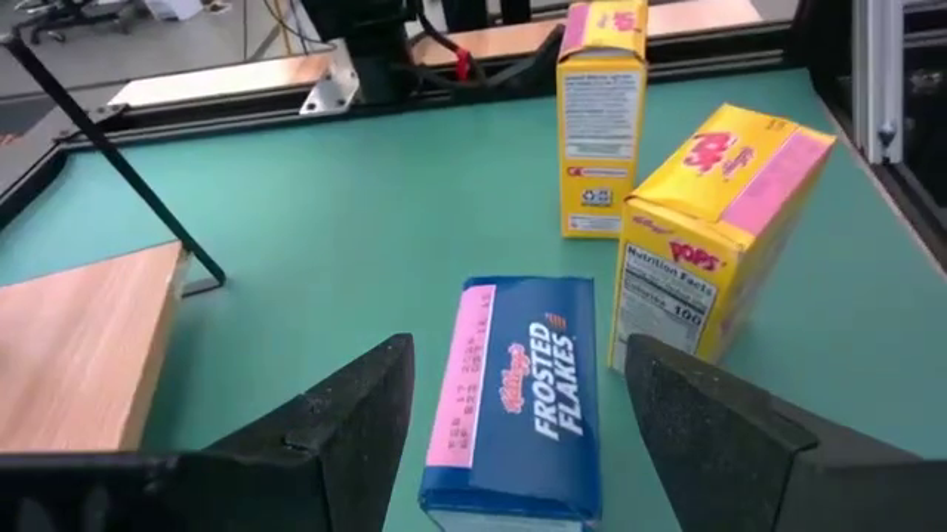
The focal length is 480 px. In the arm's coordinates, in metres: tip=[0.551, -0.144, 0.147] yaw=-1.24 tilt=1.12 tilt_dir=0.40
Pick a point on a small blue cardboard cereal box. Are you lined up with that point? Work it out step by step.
Small blue cardboard cereal box: at (511, 472)
Where the gripper would land, going straight down: (527, 390)
Offset right in the picture ≈ -0.005 m
Offset up in the picture ≈ -0.020 m
Picture right, in the arm's axes = (cos(yaw), sin(yaw)) = (cos(-1.24), sin(-1.24)) = (0.325, -0.946)
Picture up, in the arm's axes = (-sin(yaw), cos(yaw)) = (0.946, 0.325)
Move = offset right * picture right + offset up * picture up = -0.005 * (0.325, -0.946) + (-0.020) * (0.946, 0.325) = (-0.021, -0.002) m
Goal = tip + move = (0.551, -0.144) + (-0.021, -0.002) = (0.530, -0.146) m
Distance to move = sqrt((-0.021)^2 + (-0.002)^2) = 0.021 m
Lined up (within 0.02 m)? 0.021 >= 0.02, so no
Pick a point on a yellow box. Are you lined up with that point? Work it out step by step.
Yellow box: at (602, 68)
Where the gripper would land, going straight down: (527, 390)
Offset right in the picture ≈ 0.046 m
Offset up in the picture ≈ 0.163 m
Picture right, in the arm's axes = (cos(yaw), sin(yaw)) = (cos(-1.24), sin(-1.24)) = (0.325, -0.946)
Picture up, in the arm's axes = (-sin(yaw), cos(yaw)) = (0.946, 0.325)
Move = offset right * picture right + offset up * picture up = 0.046 * (0.325, -0.946) + 0.163 * (0.946, 0.325) = (0.169, 0.009) m
Goal = tip + move = (0.551, -0.144) + (0.169, 0.009) = (0.720, -0.135) m
Distance to move = sqrt(0.169^2 + 0.009^2) = 0.169 m
Lined up (within 0.02 m)? 0.169 >= 0.02, so no
